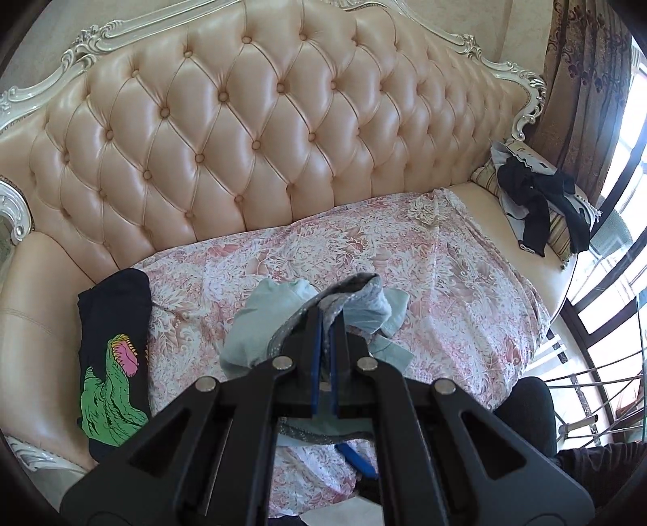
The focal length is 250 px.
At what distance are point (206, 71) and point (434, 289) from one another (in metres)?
0.65

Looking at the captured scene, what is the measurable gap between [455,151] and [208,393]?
98.0 cm

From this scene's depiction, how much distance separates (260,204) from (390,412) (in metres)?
0.57

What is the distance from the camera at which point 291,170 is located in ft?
1.80

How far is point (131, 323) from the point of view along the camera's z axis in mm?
358

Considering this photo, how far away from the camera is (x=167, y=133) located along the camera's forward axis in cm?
37.7

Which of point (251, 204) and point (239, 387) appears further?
point (251, 204)

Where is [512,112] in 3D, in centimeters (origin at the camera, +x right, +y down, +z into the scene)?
(90.0, -67.9, 79.8)

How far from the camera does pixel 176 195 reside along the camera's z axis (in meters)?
0.46

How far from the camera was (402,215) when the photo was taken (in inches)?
28.62

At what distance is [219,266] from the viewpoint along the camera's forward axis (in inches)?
21.01

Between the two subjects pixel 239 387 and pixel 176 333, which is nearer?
pixel 239 387

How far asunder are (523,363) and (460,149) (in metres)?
0.75

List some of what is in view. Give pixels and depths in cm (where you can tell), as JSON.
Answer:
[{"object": "garment", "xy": [259, 319]}, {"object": "tufted backrest", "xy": [243, 141], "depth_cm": 45.9}, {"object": "folded black dinosaur T-shirt", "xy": [114, 355]}]

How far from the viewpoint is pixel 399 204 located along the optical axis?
0.76m

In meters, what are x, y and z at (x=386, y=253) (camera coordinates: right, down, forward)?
(0.149, -0.002, 0.593)

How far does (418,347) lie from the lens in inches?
16.30

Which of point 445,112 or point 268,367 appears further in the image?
point 445,112
